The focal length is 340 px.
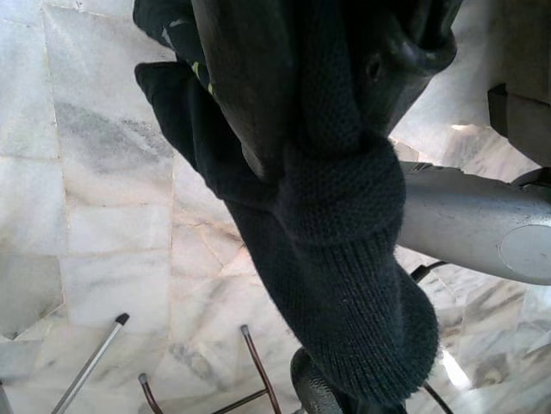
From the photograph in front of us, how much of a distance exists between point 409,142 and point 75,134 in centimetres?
84.9

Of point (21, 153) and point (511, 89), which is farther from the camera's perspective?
point (511, 89)

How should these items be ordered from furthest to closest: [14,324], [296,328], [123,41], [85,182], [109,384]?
[109,384] > [14,324] > [85,182] > [123,41] > [296,328]

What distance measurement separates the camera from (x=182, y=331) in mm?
1138

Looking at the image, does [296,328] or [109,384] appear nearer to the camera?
[296,328]

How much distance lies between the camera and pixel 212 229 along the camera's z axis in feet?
3.17

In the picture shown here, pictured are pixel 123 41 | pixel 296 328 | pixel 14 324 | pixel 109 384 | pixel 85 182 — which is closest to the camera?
pixel 296 328

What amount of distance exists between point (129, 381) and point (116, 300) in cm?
39.0

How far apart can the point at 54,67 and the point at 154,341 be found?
0.85 m

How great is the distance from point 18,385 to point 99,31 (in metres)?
1.06

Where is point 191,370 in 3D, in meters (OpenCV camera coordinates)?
(-0.305, 0.576, 1.252)

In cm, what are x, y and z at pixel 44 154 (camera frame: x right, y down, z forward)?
(-49.6, -12.5, 73.4)

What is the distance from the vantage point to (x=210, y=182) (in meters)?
0.13

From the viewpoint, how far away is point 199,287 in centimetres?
106.2

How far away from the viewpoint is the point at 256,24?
71 millimetres

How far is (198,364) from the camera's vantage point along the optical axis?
124.6 centimetres

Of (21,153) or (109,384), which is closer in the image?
(21,153)

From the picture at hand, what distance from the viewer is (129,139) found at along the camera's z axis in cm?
77.3

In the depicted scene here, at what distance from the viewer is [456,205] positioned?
0.904ft

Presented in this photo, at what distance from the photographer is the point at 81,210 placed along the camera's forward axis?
823 mm

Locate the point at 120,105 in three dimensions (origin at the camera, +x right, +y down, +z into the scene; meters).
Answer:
(-0.331, -0.229, 0.731)

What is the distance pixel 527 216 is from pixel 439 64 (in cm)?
23.5

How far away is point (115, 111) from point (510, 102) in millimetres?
1002
